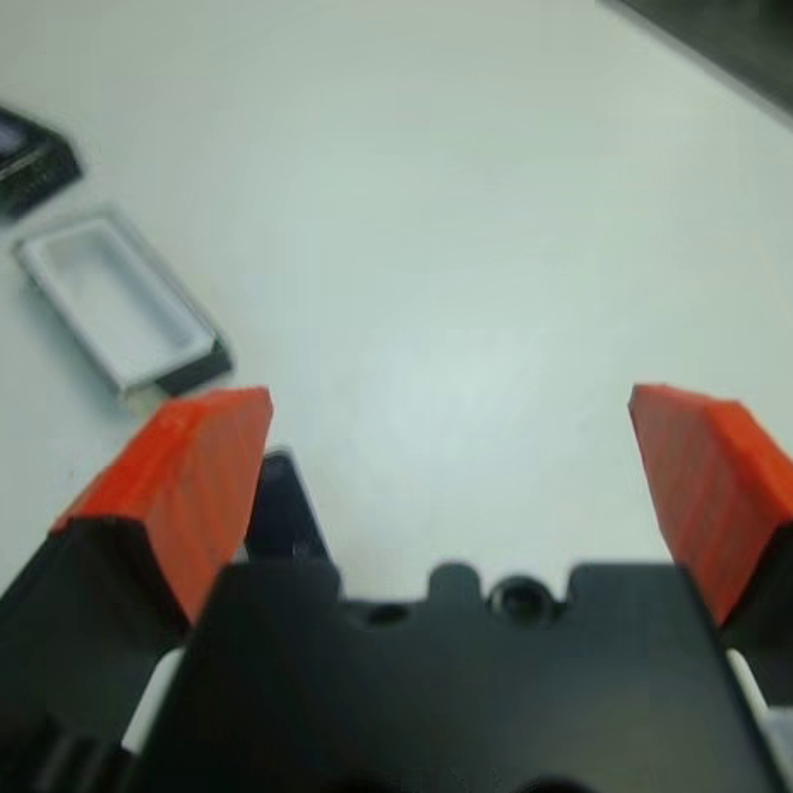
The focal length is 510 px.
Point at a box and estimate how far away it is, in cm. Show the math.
Pixel: (122, 314)
Edges: (78, 341), (169, 271)
Apparent span = sqrt((169 - 78)^2 + (341 - 271)^2) = 115 px
Real span: about 4.9 cm
Depth = focal length * real span / apparent span = 510 * 4.9 / 115 = 21.7 cm
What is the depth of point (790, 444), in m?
0.271
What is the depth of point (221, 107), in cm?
32.8
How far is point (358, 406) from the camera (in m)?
0.239
